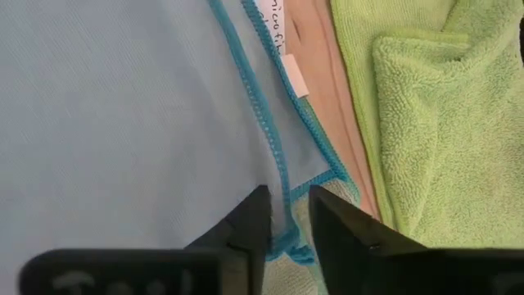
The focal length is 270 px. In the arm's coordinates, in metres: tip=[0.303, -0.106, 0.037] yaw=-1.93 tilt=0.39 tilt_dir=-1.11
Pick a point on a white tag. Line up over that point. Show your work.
White tag: at (282, 41)
Where the gripper would land: (259, 176)
Error right in the picture ≈ 0.013 m
Error up in the picture ≈ 0.076 m
Picture right, in the arm's axes = (cos(yaw), sin(yaw)) = (cos(-1.93), sin(-1.93)) = (-0.352, -0.936)
Picture up, in the arm's axes = (-sin(yaw), cos(yaw)) = (0.936, -0.352)
Move = error right · picture right + error up · picture up = 0.013 · (-0.352, -0.936) + 0.076 · (0.936, -0.352) = (0.067, -0.039) m
Goal = tip + move = (0.303, -0.106) + (0.067, -0.039) = (0.370, -0.145) m
Distance to move = √(0.067² + (-0.039)²) = 0.078 m
Lined up before the move (within 0.02 m)? 0.078 ≥ 0.02, so no
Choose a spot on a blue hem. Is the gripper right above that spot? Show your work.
Blue hem: at (277, 155)
Where the gripper would land: (259, 176)
Error right in the picture ≈ 0.009 m
Error up in the picture ≈ 0.012 m
Picture right, in the arm's axes = (cos(yaw), sin(yaw)) = (cos(-1.93), sin(-1.93)) = (-0.352, -0.936)
Picture up, in the arm's axes = (-sin(yaw), cos(yaw)) = (0.936, -0.352)
Move = error right · picture right + error up · picture up = 0.009 · (-0.352, -0.936) + 0.012 · (0.936, -0.352) = (0.008, -0.013) m
Goal = tip + move = (0.303, -0.106) + (0.008, -0.013) = (0.311, -0.119) m
Distance to move = √(0.008² + (-0.013)²) = 0.015 m
Lined up (within 0.02 m)? 0.015 < 0.02, so yes
